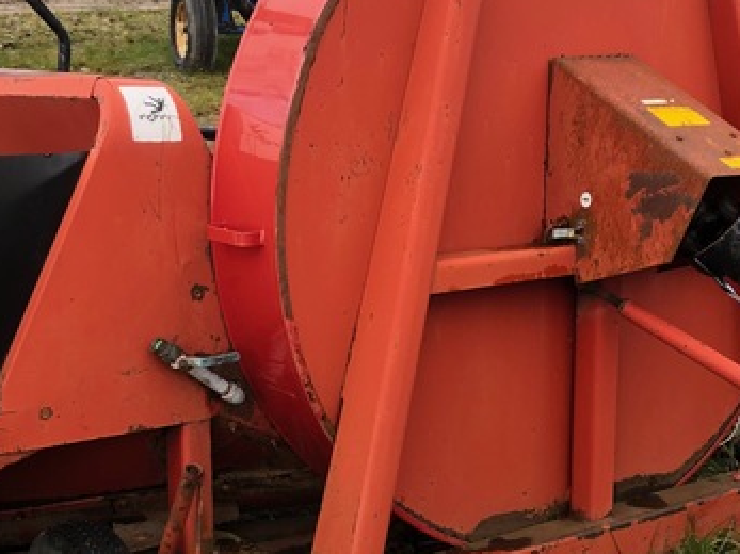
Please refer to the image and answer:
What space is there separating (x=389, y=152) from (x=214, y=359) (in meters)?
0.55

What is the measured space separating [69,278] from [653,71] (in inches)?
52.8

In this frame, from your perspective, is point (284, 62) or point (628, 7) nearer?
point (284, 62)

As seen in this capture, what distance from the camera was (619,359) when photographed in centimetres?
301

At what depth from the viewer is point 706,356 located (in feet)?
8.83

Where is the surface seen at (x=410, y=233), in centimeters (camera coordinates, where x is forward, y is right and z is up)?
(248, 8, 8)

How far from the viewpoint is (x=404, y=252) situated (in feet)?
8.15

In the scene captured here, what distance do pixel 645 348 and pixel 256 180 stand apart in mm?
1118

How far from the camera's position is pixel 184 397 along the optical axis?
2.67m

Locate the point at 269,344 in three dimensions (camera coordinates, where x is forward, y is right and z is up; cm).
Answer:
(255, -20, -13)

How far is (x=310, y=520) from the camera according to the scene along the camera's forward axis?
316 cm

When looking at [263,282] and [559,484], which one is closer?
[263,282]

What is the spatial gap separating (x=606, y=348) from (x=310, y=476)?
0.89 meters

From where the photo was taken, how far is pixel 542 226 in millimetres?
2801

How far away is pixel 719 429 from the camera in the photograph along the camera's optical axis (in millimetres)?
3300

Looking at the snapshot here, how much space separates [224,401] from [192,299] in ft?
0.74

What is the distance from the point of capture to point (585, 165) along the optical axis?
2.68 meters

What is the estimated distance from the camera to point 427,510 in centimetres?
279

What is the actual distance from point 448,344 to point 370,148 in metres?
0.48

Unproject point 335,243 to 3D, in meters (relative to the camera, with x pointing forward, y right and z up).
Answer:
(2.51, -0.06, 0.06)
